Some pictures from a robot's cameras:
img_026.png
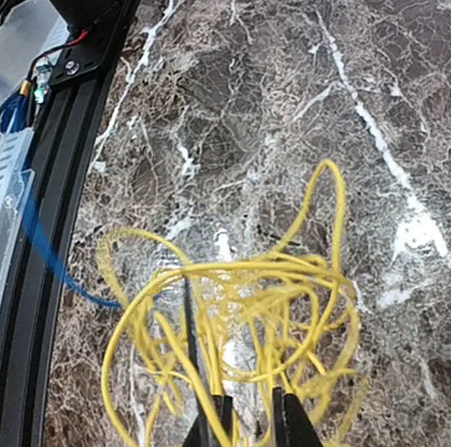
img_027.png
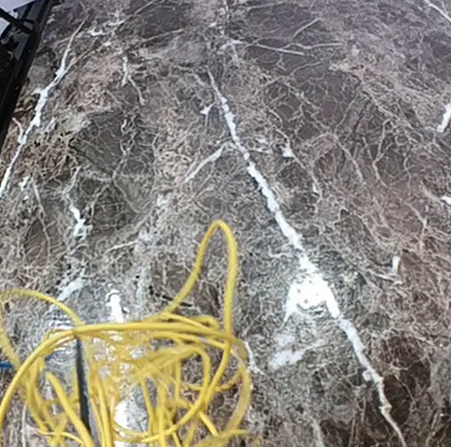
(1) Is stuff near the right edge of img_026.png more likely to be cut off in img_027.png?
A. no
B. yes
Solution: A. no
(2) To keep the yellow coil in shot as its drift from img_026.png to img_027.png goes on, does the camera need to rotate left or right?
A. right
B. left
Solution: B. left
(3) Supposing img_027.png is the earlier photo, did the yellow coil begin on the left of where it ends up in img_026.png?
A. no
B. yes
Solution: B. yes
